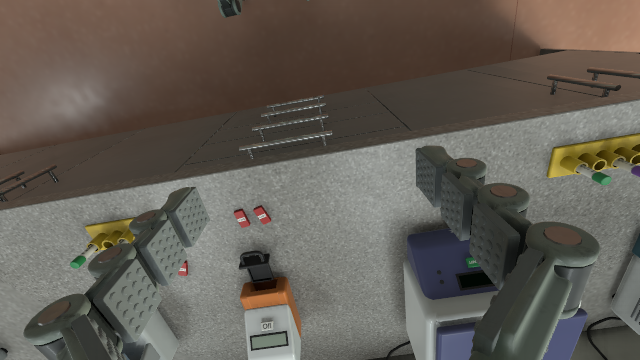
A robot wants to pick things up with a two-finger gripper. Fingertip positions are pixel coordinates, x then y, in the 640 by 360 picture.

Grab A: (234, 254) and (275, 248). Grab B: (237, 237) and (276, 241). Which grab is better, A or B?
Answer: A

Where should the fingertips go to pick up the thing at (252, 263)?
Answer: [[238, 257], [274, 252]]

